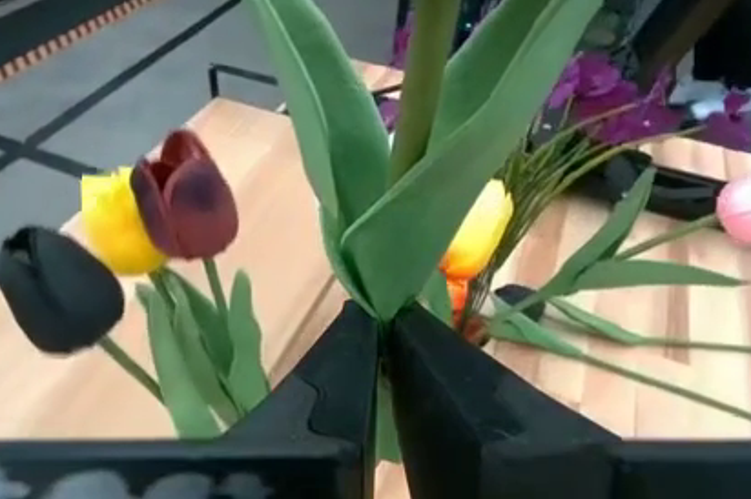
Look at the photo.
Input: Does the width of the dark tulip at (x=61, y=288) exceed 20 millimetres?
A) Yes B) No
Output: A) Yes
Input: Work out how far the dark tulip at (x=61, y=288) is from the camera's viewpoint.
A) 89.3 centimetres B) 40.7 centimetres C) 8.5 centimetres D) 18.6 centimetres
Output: D) 18.6 centimetres
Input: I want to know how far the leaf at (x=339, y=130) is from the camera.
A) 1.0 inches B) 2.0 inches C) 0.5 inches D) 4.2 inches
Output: D) 4.2 inches
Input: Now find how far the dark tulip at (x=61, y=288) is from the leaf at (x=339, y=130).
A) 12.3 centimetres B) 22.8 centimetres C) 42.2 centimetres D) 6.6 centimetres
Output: A) 12.3 centimetres
